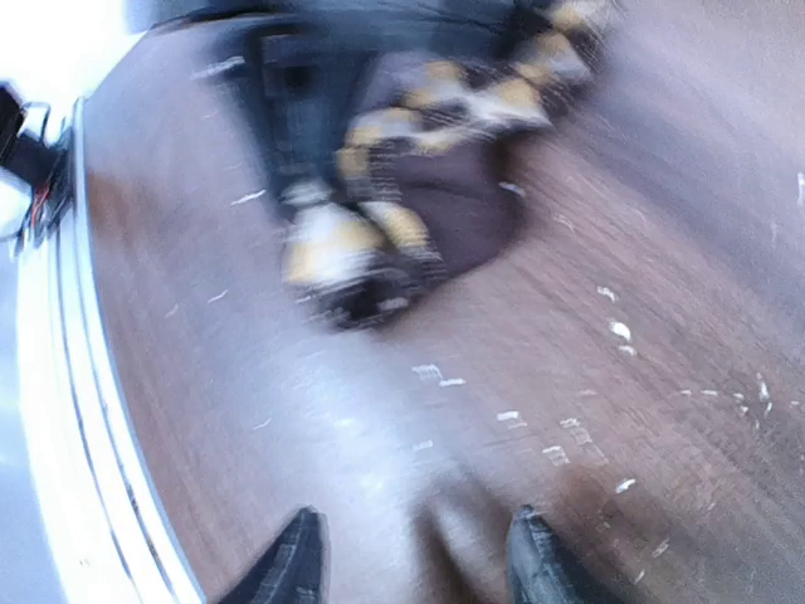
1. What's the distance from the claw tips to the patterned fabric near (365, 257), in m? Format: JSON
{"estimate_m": 0.074}
